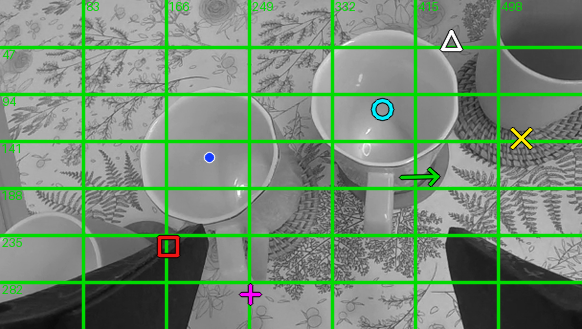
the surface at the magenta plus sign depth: 33.3 centimeters
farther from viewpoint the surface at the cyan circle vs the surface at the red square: the surface at the cyan circle
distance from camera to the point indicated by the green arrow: 31.8 centimeters
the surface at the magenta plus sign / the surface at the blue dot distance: 11.6 centimeters
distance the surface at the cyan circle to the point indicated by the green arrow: 6.9 centimeters
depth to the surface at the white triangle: 35.3 centimeters
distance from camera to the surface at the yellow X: 30.9 centimeters
